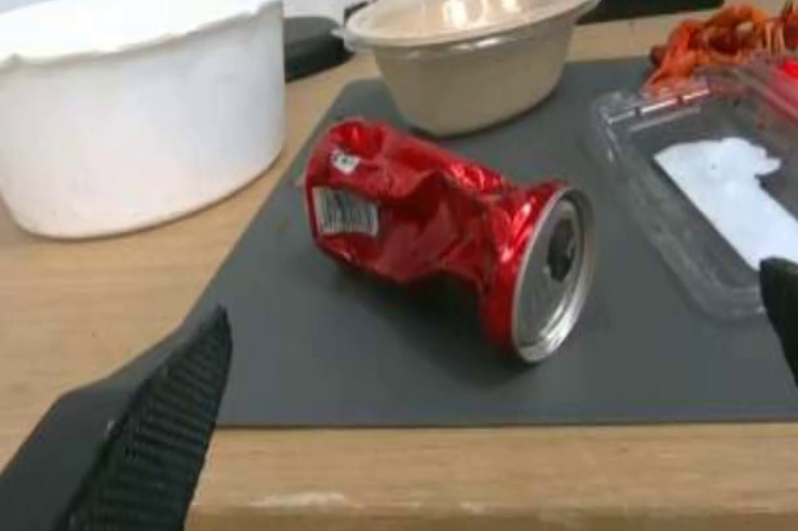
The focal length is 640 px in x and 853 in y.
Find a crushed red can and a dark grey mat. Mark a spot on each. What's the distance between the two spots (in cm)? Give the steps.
Crushed red can: pixel (452, 230), depth ≈ 24.3 cm
Dark grey mat: pixel (358, 362), depth ≈ 25.4 cm
Offset in the image plane ≈ 5.3 cm
Depth offset = 25.4 - 24.3 = 1.1 cm
Straight-line distance = sqrt(offset in the image plane^2 + depth offset^2) = sqrt(5.3^2 + 1.1^2) = 5.4 cm
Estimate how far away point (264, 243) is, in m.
0.351
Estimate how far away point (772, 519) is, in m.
0.176
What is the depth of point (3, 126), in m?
0.351
